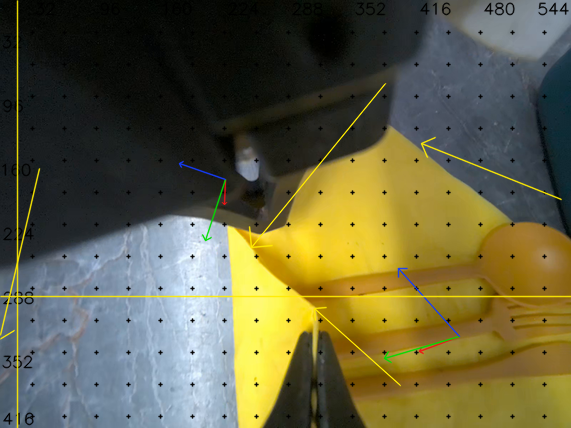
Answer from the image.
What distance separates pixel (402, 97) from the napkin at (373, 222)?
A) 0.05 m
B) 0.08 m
B)
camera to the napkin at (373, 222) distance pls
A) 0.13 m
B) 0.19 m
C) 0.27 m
A)
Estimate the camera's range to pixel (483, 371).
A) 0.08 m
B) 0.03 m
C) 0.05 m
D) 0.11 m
D)
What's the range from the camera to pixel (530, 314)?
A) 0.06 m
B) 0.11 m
B)
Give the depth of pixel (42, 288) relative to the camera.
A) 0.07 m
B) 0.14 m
B)
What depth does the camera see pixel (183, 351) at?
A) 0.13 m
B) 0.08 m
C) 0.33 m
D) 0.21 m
A)
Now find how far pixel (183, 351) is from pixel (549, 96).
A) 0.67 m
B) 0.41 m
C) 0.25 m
C)
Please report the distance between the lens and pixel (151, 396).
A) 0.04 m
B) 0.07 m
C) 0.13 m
C)
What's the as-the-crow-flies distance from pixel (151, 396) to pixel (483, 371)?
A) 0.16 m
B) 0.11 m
A)
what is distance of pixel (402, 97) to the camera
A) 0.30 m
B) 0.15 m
B)
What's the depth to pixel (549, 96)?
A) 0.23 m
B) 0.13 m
B)
